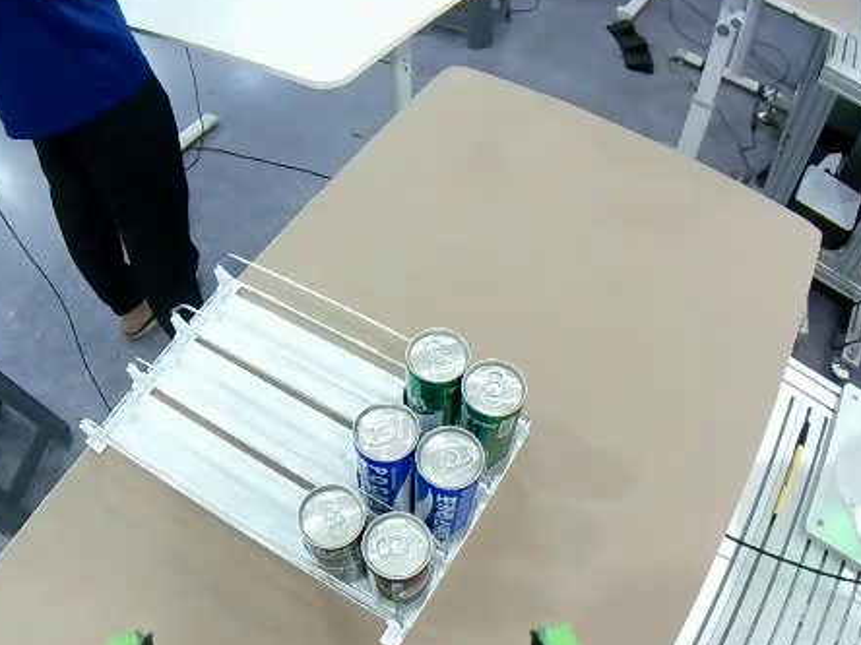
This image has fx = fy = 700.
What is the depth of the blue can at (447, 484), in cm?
51.1
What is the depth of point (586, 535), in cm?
62.1
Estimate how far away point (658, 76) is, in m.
2.20
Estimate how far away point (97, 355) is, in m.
1.84
